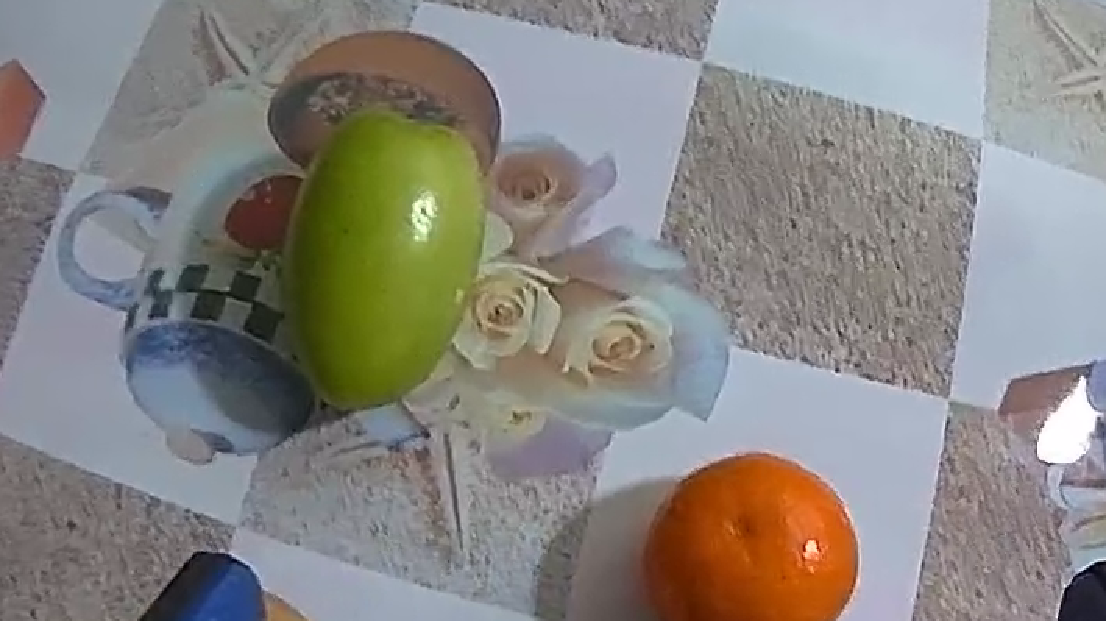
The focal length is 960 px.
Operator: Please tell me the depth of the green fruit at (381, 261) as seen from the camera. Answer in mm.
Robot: 159
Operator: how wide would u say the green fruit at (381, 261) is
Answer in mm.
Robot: 34
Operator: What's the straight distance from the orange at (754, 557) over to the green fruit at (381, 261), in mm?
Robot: 79
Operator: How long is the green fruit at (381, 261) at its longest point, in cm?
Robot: 5.2
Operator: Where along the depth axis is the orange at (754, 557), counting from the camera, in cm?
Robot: 14.9
